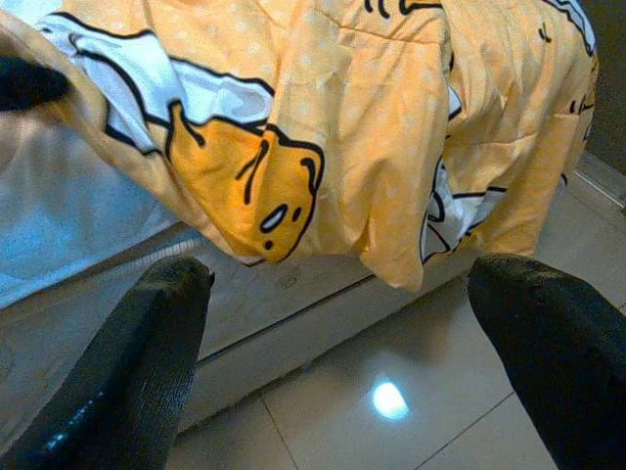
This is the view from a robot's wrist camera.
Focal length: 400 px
[request] Camera distance of the spot at <443, 57>, in centimetres? Return JSON.
[reply] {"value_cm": 36.6}
[request] Camera distance of the spot at <486, 54>, in centimetres? Return JSON.
[reply] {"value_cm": 42.7}
[request] Camera distance of the spot at <66, 165>, in centimetres? Return JSON.
[reply] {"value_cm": 28.0}
[request] Camera distance of the spot at <154, 273>, in centimetres? Return JSON.
[reply] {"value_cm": 8.7}
[request] Camera distance of the spot at <153, 395>, in centimetres? Return JSON.
[reply] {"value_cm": 6.8}
